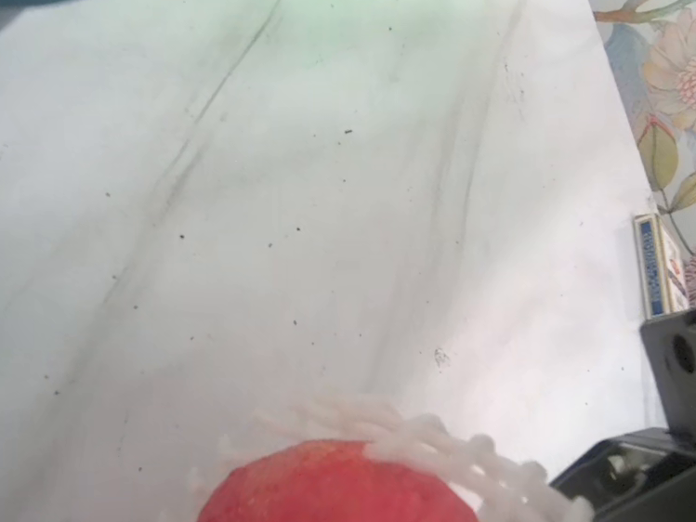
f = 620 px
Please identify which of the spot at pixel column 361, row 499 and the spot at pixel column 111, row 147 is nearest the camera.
spot at pixel column 361, row 499

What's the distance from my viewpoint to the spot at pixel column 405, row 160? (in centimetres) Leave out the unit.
26.3

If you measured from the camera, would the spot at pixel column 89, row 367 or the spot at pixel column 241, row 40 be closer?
spot at pixel column 89, row 367

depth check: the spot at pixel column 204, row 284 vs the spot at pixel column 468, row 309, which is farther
spot at pixel column 468, row 309

